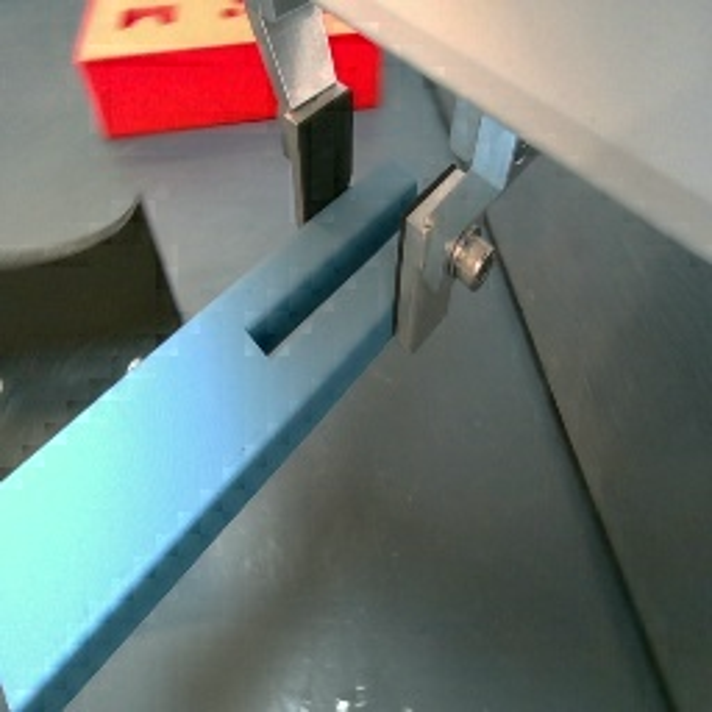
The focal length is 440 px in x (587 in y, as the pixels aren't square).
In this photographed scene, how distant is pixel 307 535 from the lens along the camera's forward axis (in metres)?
0.21

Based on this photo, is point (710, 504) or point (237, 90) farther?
point (237, 90)

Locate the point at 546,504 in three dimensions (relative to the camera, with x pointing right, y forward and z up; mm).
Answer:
(102, 221, -57)

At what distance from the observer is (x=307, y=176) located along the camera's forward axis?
0.484ft

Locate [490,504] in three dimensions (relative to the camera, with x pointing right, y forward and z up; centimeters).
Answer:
(7.3, 22.0, -5.7)

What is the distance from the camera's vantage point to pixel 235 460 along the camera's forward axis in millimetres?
113

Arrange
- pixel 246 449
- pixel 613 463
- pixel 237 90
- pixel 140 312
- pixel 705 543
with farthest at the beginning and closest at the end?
pixel 237 90
pixel 140 312
pixel 613 463
pixel 705 543
pixel 246 449

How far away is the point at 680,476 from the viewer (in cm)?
18.9

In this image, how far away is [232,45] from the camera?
32.7 cm

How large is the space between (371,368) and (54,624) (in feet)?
0.60

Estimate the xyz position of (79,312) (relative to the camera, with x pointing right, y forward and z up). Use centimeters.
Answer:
(-14.8, 23.8, 1.8)

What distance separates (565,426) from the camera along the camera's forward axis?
23.2 centimetres

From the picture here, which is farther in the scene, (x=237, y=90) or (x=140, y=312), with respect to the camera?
(x=237, y=90)

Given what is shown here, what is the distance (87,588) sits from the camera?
97 millimetres

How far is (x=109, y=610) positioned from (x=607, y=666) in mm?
200

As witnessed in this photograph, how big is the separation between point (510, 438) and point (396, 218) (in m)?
0.13

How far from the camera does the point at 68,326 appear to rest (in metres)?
0.24

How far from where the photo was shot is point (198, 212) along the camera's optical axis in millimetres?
315

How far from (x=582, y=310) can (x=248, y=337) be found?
0.633ft

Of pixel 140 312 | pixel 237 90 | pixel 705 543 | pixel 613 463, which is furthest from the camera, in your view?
pixel 237 90

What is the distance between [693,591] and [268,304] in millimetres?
192

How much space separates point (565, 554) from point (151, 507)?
191mm

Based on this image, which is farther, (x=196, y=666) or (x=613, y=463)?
(x=613, y=463)
